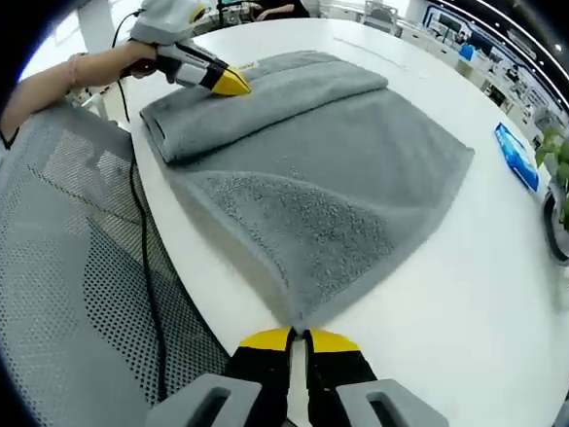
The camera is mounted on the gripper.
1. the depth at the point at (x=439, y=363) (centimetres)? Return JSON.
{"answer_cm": 9.4}
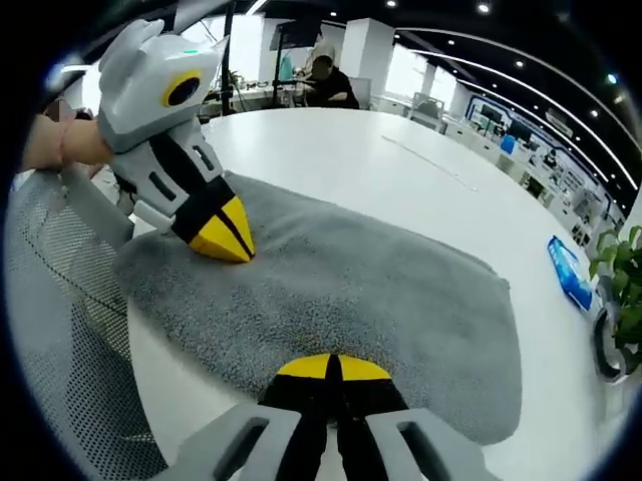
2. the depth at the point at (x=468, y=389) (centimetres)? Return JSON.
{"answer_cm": 10.2}
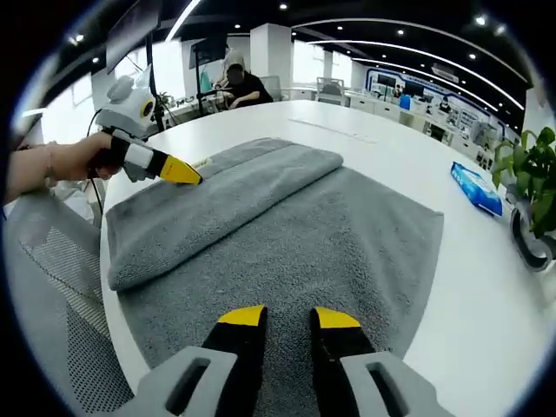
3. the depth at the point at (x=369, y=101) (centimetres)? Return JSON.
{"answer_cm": 194.9}
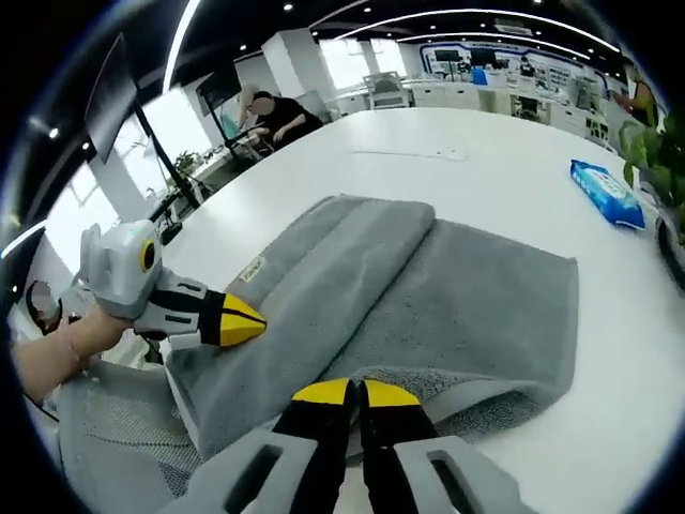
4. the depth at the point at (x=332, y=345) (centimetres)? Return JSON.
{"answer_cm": 17.5}
